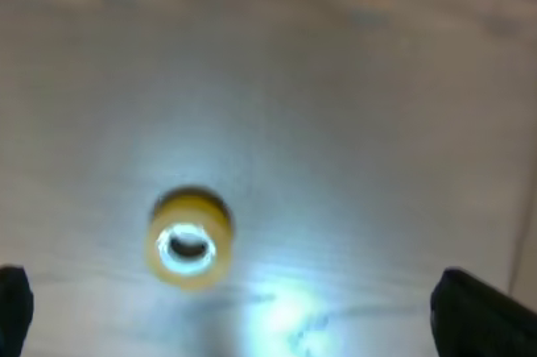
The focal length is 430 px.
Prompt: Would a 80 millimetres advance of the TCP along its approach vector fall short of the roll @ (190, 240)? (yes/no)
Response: yes

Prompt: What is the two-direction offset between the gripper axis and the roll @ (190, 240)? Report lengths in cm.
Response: left 2.2, down 10.3

